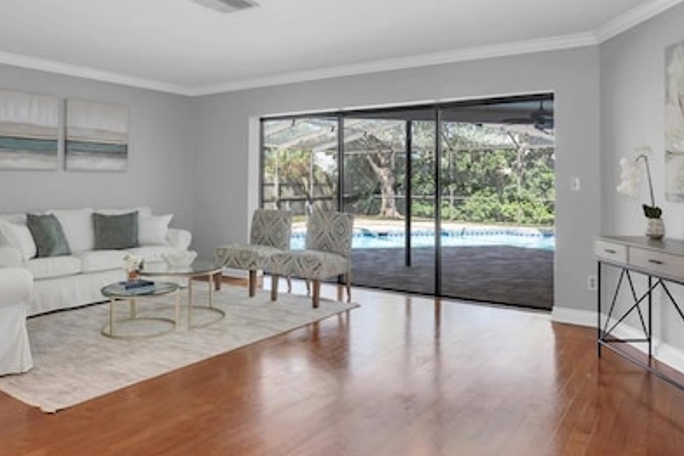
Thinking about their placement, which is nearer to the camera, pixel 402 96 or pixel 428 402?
pixel 428 402

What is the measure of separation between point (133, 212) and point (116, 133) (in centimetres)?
111

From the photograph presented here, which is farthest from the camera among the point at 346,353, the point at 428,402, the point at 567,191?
the point at 567,191

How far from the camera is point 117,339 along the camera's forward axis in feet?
13.7

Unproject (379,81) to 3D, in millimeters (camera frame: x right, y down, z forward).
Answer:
(409, -1625, 5919)

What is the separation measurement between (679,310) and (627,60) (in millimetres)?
1968

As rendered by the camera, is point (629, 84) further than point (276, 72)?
No

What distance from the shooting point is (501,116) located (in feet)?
18.4

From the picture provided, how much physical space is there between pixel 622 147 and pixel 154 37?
413 centimetres

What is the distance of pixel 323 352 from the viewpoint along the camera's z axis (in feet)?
13.3

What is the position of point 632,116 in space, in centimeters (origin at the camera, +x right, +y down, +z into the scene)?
(226, -88, 428)

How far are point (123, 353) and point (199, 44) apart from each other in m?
2.90

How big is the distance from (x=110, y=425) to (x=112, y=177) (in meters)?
4.35

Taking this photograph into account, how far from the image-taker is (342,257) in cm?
565

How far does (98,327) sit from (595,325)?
4.20m

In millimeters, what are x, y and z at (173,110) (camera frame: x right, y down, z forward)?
(-2282, -1590, 7192)

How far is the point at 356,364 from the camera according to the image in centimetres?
379

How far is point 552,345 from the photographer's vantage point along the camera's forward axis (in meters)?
4.29

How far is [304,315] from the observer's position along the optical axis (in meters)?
5.07

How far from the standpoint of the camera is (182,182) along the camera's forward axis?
7375mm

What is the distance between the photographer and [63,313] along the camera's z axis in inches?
196

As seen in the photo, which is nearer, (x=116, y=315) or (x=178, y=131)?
(x=116, y=315)

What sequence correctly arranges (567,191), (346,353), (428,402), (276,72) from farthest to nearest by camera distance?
(276,72), (567,191), (346,353), (428,402)
